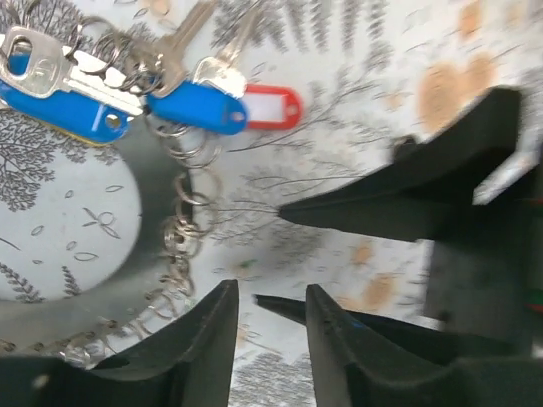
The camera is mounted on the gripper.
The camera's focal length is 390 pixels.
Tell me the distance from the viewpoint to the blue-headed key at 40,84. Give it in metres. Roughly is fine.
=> 0.15
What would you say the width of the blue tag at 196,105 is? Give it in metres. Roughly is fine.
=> 0.02
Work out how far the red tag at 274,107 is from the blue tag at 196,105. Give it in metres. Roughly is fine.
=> 0.05
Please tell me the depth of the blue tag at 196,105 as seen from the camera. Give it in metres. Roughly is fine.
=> 0.18
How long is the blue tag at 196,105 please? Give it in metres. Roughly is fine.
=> 0.04
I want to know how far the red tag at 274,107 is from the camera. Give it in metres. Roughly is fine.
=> 0.21
